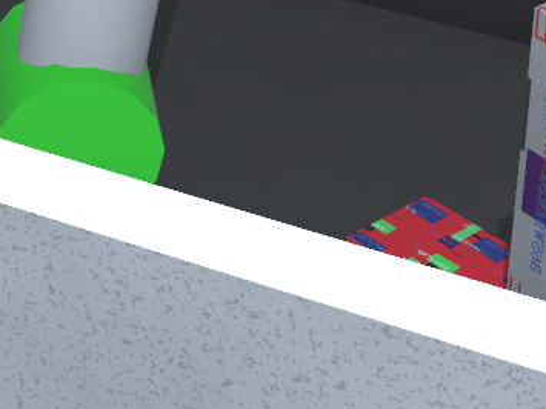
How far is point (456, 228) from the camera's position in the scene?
1328 millimetres

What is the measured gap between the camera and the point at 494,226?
146.7cm

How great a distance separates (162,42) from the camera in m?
1.66

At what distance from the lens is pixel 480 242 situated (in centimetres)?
131.7

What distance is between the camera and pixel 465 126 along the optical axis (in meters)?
1.57

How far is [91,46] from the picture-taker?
1.25 metres

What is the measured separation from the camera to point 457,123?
1570 mm

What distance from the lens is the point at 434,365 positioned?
16.26 inches
